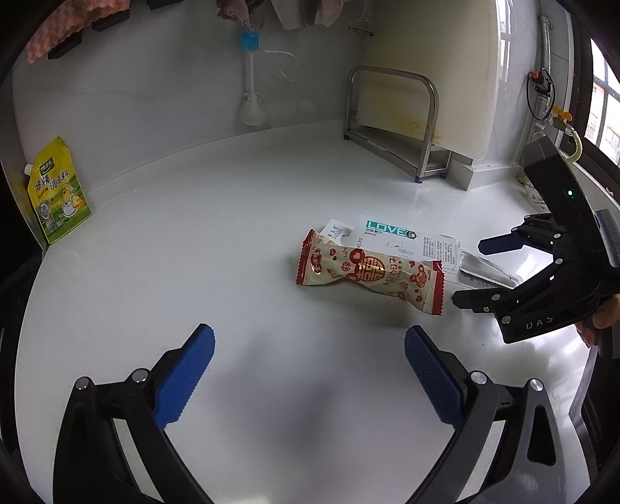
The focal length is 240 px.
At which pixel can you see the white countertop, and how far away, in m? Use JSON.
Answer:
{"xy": [232, 232], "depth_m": 0.246}

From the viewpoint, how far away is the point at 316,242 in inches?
7.65

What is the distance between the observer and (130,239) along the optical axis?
243mm

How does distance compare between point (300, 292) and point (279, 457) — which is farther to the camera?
point (300, 292)

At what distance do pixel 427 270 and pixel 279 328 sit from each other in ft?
0.391

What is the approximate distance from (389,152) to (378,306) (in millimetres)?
299

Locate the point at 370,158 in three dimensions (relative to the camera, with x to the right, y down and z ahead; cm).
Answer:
(10.9, -18.3, 39.0)

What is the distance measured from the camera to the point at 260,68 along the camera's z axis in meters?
0.301

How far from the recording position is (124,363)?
0.454 ft

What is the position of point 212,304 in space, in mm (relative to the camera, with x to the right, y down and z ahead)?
(-81, 37, 185)

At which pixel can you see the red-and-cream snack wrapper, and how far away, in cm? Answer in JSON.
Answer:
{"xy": [368, 275], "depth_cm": 16.7}

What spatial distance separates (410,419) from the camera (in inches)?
4.79

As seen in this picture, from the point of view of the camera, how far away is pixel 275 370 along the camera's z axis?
0.149 m

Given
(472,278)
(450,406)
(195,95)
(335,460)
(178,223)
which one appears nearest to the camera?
(450,406)

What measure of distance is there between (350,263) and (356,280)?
1.3cm

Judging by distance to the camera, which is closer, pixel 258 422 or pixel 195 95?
pixel 258 422

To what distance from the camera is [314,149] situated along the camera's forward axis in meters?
0.412

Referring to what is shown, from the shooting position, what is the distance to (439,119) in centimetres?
25.1

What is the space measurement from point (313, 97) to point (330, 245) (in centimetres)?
36.0
